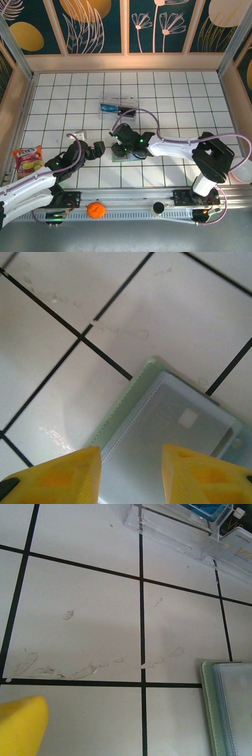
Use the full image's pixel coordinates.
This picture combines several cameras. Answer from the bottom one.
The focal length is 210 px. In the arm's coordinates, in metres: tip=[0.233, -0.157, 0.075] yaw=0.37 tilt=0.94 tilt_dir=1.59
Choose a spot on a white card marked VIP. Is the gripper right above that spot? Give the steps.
White card marked VIP: pixel (247, 554)
Spot straight below the gripper: (108, 710)
Offset right in the image ~ 0.129 m
Offset up in the image ~ 0.161 m
Image right, in the arm's axes = (cos(yaw), sin(yaw)) = (cos(0.37), sin(0.37)) = (0.932, 0.362)
Image up, in the arm's axes = (-sin(yaw), cos(yaw)) = (-0.362, 0.932)
Move = offset right * image right + offset up * image up = 0.129 * (0.932, 0.362) + 0.161 * (-0.362, 0.932) = (0.062, 0.197) m
Target = tip + move = (0.233, -0.157) + (0.062, 0.197) = (0.295, 0.040) m
Length of the move = sqrt(0.062**2 + 0.197**2) = 0.207 m
Lined up (within 0.02 m)? 0.207 >= 0.02, so no
